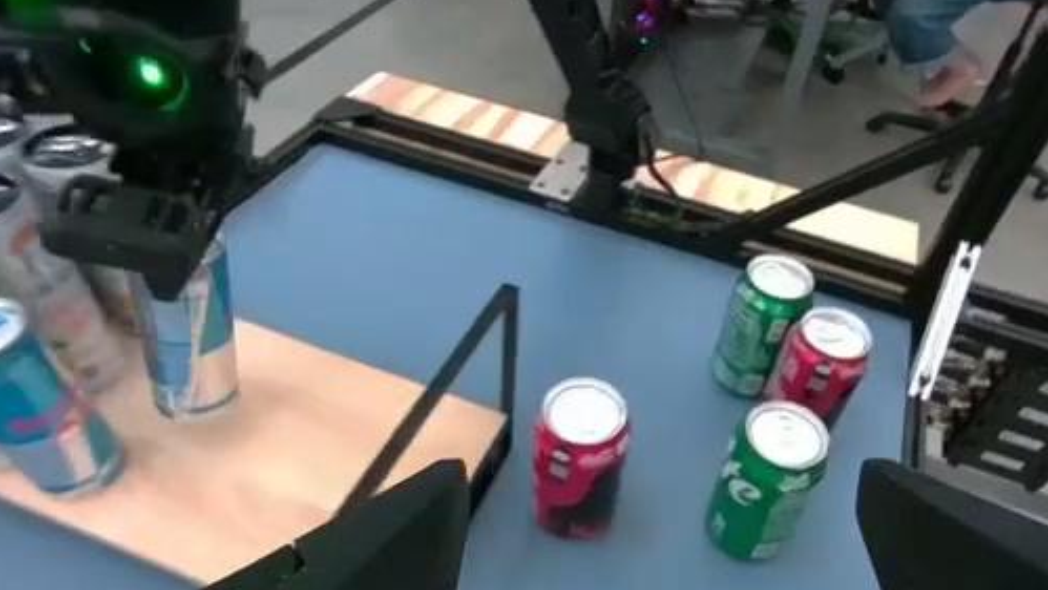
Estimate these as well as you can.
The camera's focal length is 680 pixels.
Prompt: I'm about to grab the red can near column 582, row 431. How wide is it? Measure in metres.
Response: 0.058

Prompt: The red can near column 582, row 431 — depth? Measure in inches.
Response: 17.1

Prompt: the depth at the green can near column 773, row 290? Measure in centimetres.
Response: 54.1

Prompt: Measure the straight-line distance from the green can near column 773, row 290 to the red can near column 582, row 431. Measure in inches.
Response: 8.3

